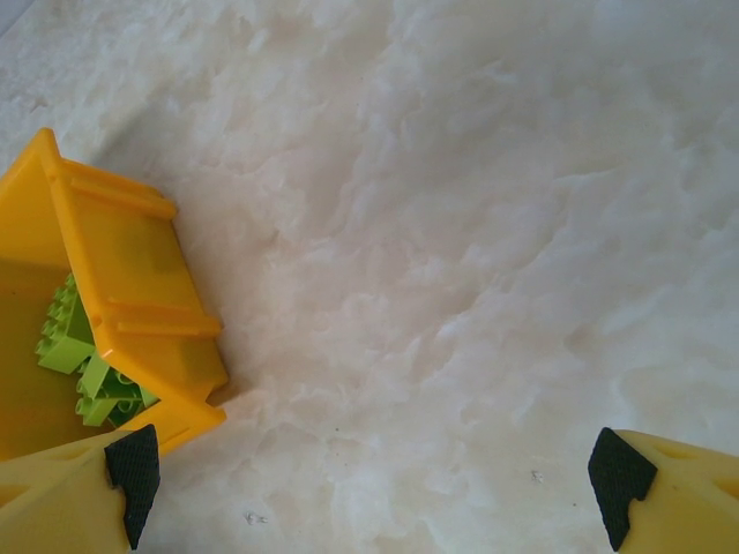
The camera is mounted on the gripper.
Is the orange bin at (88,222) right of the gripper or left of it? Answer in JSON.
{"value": "left"}
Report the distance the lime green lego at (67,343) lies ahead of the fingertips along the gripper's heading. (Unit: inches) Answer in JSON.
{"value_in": 6.2}
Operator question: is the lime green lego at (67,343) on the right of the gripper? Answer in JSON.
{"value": false}
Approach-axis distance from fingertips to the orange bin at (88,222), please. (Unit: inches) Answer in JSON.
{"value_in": 6.1}
